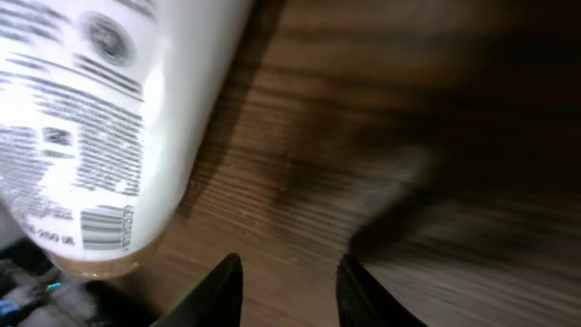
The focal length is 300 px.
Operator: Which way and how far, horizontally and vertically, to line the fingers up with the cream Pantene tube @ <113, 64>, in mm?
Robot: Adjust 32 millimetres to the left and 65 millimetres up.
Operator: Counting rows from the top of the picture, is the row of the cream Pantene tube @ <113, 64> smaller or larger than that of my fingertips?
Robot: The row number is smaller for the cream Pantene tube @ <113, 64>.
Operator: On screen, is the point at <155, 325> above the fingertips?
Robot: No.
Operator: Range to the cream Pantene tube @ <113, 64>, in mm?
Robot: Approximately 54 millimetres.
